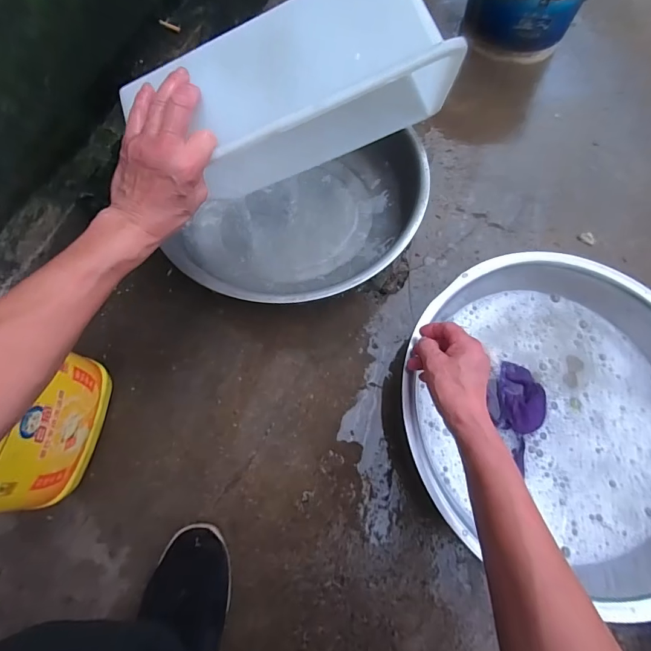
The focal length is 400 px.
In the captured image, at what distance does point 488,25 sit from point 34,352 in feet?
3.12

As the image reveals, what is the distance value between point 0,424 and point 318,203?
543 millimetres

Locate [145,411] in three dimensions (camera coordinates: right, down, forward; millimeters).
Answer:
(-260, 120, 611)

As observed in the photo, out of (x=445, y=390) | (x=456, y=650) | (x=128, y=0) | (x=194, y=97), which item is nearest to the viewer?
(x=194, y=97)

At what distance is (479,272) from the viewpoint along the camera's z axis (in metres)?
0.55

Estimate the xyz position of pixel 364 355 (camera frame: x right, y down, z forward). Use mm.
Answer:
(62, 40, 625)

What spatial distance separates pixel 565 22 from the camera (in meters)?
0.72

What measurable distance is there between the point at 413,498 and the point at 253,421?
9.54 inches

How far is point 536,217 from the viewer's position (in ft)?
2.25

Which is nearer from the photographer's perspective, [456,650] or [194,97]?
[194,97]

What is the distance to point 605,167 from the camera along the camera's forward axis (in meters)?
0.71

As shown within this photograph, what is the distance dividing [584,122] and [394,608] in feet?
2.96

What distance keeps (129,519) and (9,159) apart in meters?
0.52

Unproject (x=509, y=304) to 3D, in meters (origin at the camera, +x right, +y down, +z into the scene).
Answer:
(0.282, -0.036, 0.603)

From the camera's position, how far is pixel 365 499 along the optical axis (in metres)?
0.57

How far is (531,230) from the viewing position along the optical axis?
68.2cm

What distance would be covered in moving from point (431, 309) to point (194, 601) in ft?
1.45

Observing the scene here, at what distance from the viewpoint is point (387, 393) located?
60.2 cm

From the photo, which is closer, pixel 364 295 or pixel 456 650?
pixel 456 650

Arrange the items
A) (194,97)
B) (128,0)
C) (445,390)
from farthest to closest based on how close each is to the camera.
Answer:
(128,0), (445,390), (194,97)

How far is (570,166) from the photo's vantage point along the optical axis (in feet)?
2.33

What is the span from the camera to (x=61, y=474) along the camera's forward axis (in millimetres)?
527

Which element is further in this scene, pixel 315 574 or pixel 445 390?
pixel 315 574
